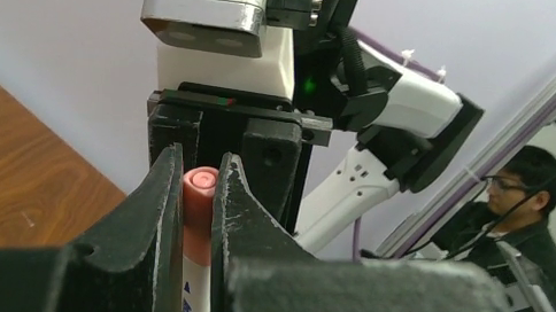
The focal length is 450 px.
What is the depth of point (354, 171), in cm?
52.3
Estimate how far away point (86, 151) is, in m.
0.85
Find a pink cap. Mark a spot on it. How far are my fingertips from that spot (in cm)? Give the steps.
Where the fingertips would meet: pixel (203, 163), depth: about 14.8 cm
Pink cap: pixel (199, 182), depth: about 12.7 cm
Forward = object depth - fingertip depth = 12.7 - 14.8 = -2.1 cm
Right of the fingertips: about 0.0 cm
Down from the fingertips: about 0.2 cm
Distance = sqrt(forward^2 + right^2 + down^2) = sqrt((-2.1)^2 + 0.0^2 + 0.2^2) = 2.1 cm
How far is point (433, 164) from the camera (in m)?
0.49
